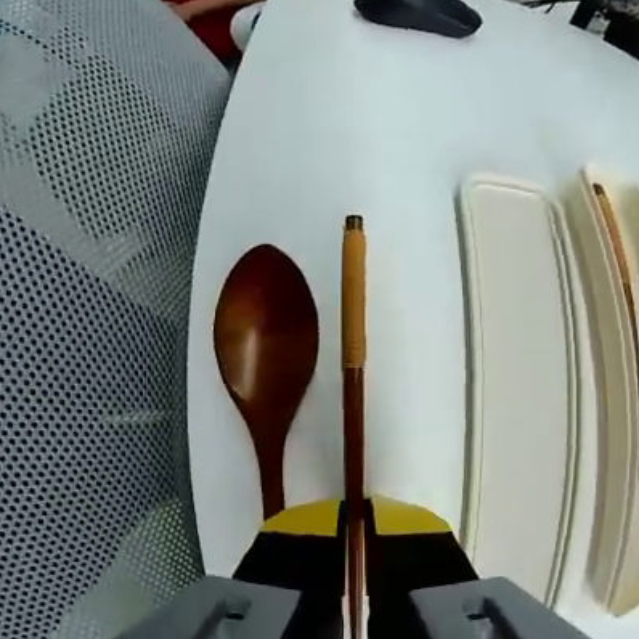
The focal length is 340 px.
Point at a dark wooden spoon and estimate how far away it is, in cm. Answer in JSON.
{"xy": [264, 325], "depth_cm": 11.9}
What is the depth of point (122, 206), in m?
0.116
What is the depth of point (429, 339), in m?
0.134
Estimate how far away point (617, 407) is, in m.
0.125
